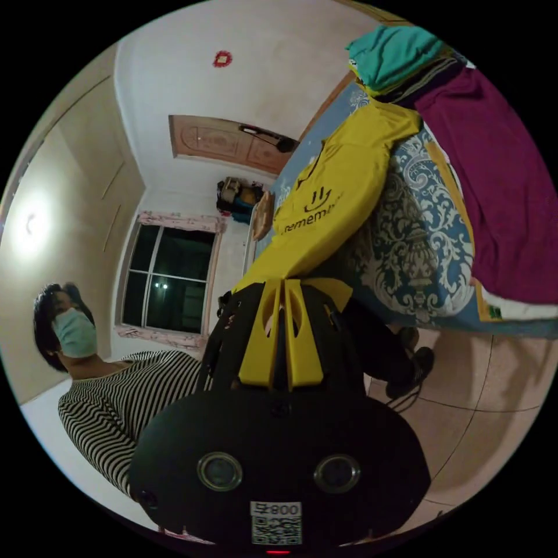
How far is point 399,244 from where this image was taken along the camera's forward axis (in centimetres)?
28.4

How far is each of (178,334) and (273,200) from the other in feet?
12.24

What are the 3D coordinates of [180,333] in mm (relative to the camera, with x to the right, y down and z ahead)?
(-2543, 1206, 3602)

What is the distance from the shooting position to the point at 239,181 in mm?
3235

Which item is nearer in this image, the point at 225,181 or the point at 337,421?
the point at 337,421

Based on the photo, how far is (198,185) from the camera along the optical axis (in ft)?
10.97

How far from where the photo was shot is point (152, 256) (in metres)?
3.50

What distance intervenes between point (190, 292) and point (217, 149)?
11.101ft

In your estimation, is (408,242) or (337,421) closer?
(337,421)

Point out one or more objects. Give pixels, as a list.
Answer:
- shirt (331,215)
- maroon garment (500,192)

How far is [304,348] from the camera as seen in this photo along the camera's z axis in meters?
0.07

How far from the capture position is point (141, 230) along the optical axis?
11.034 feet

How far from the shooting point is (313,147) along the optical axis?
709mm

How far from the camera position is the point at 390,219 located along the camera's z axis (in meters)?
0.30

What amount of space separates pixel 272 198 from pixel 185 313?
374.0 cm

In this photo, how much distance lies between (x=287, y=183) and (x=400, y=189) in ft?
3.10

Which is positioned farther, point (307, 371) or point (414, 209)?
point (414, 209)

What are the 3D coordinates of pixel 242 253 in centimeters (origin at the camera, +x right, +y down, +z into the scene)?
(-94.6, -80.0, 390.8)
